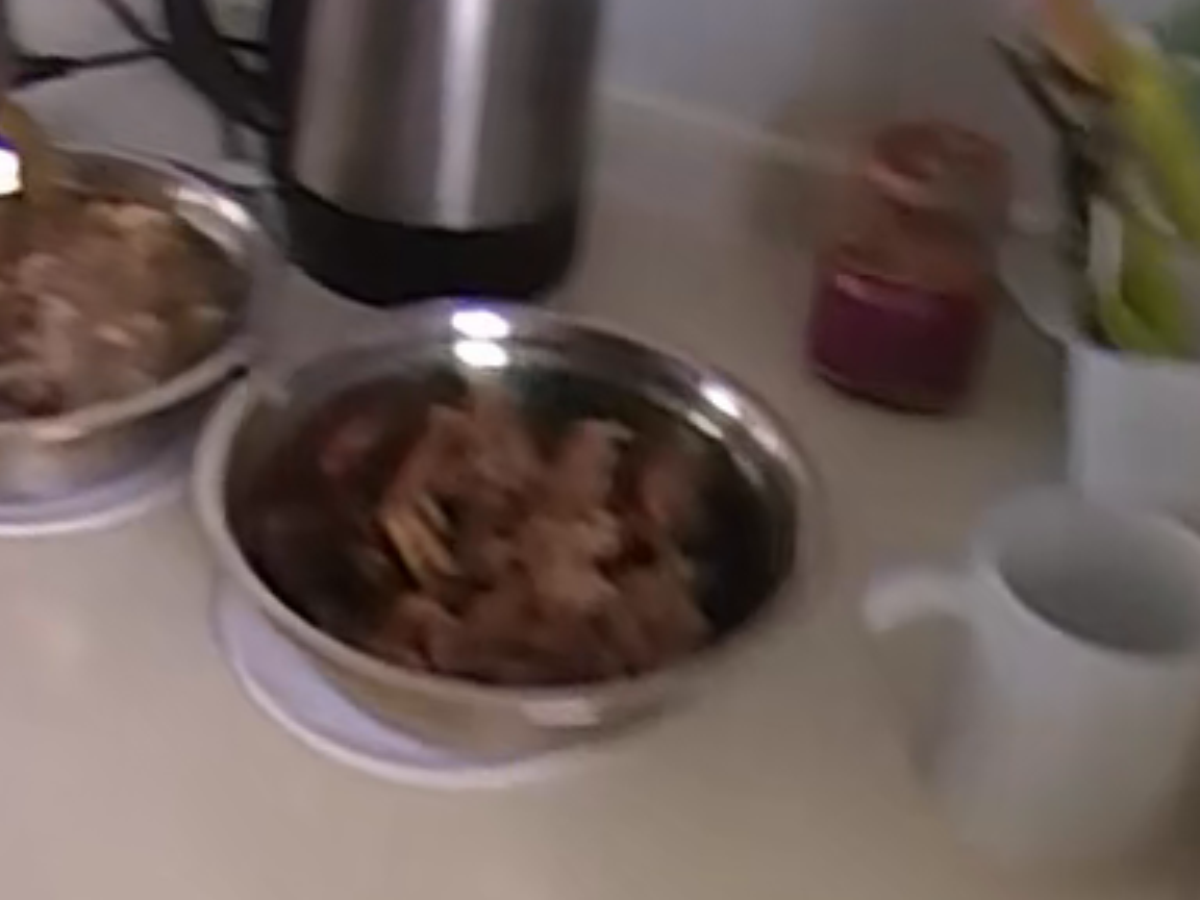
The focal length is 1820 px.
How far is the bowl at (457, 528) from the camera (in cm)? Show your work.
Endpoints: (197, 520), (808, 520)
Physical size ≈ 21.5 cm
Apparent size = 808 - 197 = 611 px
Distance from the camera = focal length · physical size / apparent size = 1820 · 21.5 / 611 = 64.0 cm
